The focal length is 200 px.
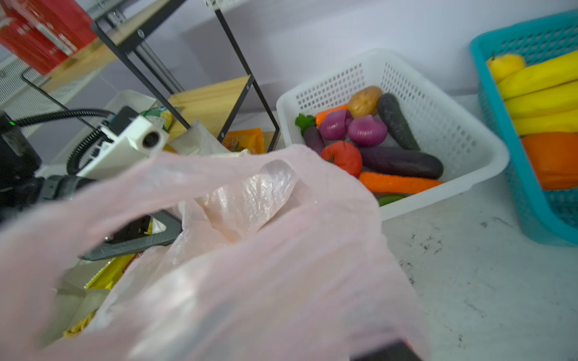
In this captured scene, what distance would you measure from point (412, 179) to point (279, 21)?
43.0 centimetres

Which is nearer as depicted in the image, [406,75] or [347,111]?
[406,75]

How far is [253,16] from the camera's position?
483 mm

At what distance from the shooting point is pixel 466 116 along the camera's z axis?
0.929 ft

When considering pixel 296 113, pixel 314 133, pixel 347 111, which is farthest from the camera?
pixel 296 113

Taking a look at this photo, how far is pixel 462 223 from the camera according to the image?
1.014 ft

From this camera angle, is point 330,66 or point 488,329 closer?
point 488,329

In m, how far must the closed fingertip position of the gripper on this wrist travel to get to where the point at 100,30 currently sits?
0.299

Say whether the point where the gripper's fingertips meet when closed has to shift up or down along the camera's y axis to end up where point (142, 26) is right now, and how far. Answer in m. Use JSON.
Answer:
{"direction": "up", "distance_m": 0.224}

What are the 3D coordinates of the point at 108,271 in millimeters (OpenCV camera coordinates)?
(-222, 114, 253)

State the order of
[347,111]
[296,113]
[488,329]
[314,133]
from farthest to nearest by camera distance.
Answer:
1. [296,113]
2. [314,133]
3. [347,111]
4. [488,329]

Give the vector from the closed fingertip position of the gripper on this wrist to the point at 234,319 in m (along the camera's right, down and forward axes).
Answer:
(-0.024, 0.015, 0.003)

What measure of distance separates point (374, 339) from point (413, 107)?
416 millimetres

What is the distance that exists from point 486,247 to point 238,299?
1.167 feet

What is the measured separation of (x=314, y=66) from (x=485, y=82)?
34.5 cm

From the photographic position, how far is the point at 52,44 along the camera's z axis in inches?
12.63

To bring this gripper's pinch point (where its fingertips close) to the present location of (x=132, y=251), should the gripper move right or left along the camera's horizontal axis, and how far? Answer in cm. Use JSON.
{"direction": "left", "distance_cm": 13.8}

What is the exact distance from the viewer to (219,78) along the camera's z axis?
672 millimetres

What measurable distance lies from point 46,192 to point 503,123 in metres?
0.489

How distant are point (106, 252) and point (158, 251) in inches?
1.57

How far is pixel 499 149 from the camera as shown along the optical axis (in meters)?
0.245

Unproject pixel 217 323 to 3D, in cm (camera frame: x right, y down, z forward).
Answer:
(-2.4, 5.0, 7.2)

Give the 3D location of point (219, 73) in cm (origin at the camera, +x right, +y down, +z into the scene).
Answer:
(-21.7, -30.9, 66.1)

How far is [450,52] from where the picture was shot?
408mm

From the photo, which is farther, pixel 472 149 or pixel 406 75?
pixel 406 75

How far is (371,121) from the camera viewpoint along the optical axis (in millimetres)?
393

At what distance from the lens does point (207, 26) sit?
0.542 meters
